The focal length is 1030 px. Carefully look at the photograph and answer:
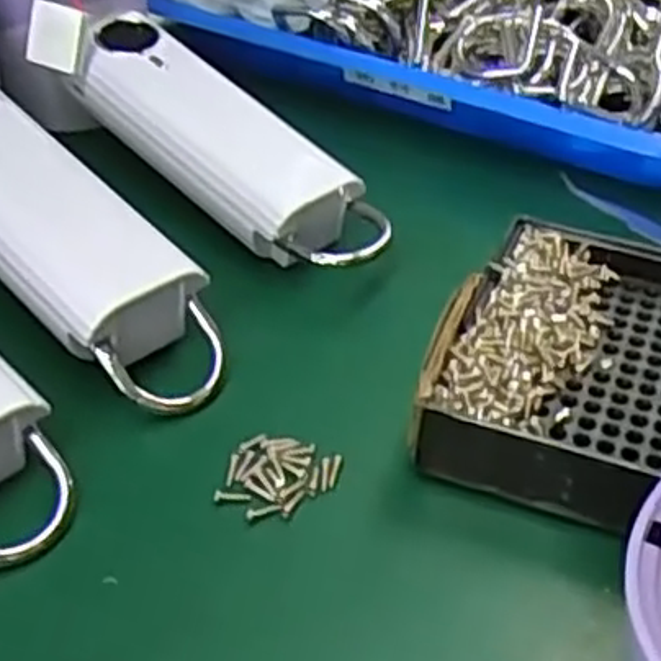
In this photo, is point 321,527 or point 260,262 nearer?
point 321,527

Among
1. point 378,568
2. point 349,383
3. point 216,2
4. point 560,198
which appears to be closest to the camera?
point 378,568

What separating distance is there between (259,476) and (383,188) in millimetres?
132

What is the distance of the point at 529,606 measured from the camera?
0.747 ft

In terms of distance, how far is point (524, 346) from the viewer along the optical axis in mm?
262

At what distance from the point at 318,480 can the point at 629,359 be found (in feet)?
0.29

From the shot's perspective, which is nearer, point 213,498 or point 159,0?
point 213,498

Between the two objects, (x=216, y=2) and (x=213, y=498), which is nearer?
(x=213, y=498)

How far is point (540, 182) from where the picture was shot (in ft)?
1.19

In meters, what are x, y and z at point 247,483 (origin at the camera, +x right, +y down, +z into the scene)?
(-0.020, 0.038, 0.253)

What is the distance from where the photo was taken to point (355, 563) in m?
0.24

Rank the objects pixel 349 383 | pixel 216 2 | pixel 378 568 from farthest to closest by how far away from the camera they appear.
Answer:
pixel 216 2, pixel 349 383, pixel 378 568

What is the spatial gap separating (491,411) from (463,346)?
20mm

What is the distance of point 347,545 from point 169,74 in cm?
17.5

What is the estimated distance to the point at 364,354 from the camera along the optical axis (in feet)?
0.99

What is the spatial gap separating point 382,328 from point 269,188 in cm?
5.3

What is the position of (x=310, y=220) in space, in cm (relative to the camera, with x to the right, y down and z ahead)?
(-0.6, -3.3, 30.9)

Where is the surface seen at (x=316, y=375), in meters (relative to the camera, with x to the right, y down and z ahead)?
(-0.004, 0.013, 0.293)

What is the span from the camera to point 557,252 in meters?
0.29

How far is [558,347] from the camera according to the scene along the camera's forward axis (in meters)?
0.27

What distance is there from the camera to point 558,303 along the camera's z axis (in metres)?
0.28

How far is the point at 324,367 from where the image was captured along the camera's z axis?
11.67 inches
